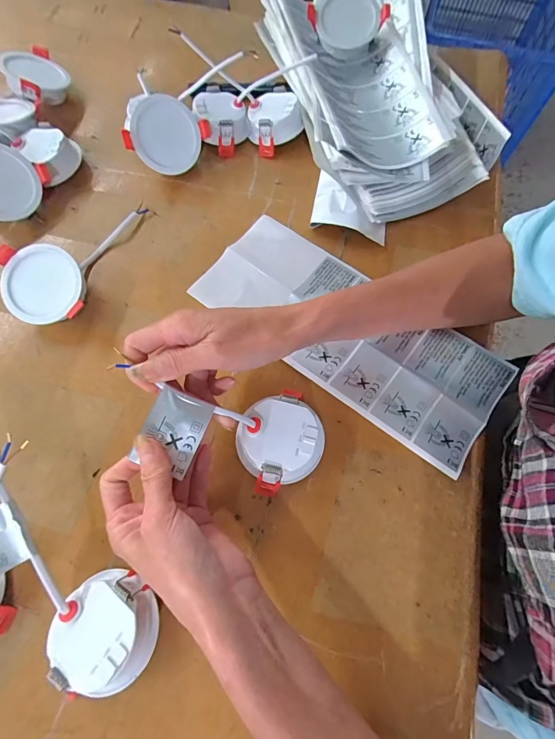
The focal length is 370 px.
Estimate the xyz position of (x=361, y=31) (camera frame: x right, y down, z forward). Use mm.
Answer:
(99, -400, 440)

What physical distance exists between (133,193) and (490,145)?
1.293ft

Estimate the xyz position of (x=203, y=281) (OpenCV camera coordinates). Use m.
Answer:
(-0.075, -0.089, 0.376)

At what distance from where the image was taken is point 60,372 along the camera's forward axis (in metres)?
0.340

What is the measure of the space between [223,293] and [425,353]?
0.668ft

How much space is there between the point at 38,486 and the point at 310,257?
0.323 m

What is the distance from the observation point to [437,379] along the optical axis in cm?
33.9

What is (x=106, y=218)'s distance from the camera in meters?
0.404

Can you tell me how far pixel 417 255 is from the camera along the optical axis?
397 millimetres

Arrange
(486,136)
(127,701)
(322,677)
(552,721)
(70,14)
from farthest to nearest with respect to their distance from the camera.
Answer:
(70,14) → (486,136) → (552,721) → (127,701) → (322,677)

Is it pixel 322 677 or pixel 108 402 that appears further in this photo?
pixel 108 402

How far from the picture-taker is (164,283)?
0.377m

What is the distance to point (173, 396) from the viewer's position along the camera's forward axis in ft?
0.875

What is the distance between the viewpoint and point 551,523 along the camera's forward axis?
0.719ft

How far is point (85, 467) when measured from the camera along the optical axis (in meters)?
0.311

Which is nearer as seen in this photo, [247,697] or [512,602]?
[247,697]

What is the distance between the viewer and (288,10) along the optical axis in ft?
1.495

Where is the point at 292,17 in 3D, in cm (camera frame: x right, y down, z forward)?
(1.8, -42.8, 45.1)

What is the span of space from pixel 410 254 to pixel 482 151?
0.488 feet

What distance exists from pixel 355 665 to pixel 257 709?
0.324ft

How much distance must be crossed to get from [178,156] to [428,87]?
28.4 cm

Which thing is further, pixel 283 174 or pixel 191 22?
pixel 191 22

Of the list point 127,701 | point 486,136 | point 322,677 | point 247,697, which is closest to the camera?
point 247,697
